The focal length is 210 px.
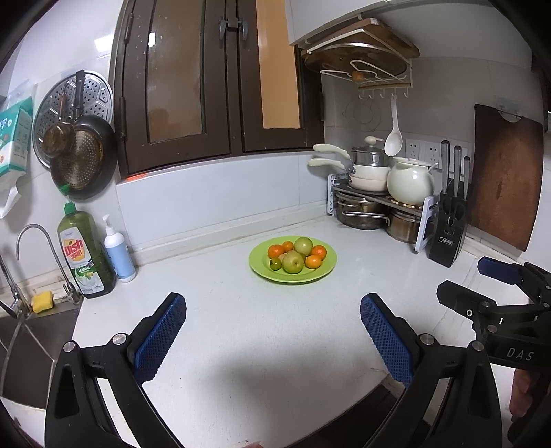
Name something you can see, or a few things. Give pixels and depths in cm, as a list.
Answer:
- fruits (296, 257): 47.4 cm
- white counter (241, 331): 34.2 cm
- black knife block (448, 241): 43.2 cm
- green plate (262, 272): 47.6 cm

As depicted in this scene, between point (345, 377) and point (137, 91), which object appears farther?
point (137, 91)

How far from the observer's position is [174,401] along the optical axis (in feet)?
0.668

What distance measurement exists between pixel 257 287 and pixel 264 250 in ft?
0.466

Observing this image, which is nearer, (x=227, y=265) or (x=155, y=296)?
(x=155, y=296)

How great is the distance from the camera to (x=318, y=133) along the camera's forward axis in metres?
0.784

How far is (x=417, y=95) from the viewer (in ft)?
1.643

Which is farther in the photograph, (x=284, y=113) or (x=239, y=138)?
(x=284, y=113)

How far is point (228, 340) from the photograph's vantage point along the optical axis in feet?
1.051

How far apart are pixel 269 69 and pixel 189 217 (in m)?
0.602

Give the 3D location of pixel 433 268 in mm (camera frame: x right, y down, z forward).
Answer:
(439, 95, 451)

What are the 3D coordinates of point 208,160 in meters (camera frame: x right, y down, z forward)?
(-0.199, -0.227, 0.610)

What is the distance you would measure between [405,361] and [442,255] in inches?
22.89

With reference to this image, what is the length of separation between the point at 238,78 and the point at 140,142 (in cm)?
37.9

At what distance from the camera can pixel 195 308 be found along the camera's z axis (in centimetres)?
39.4

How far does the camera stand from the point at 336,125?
0.729 metres

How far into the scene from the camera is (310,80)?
0.677 m

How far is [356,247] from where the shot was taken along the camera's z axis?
591mm
